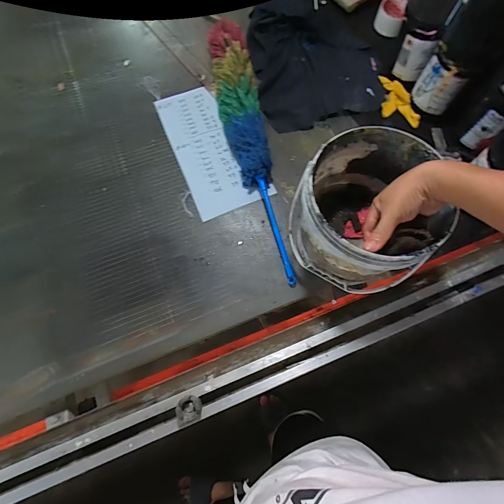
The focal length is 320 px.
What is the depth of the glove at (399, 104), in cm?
76.5
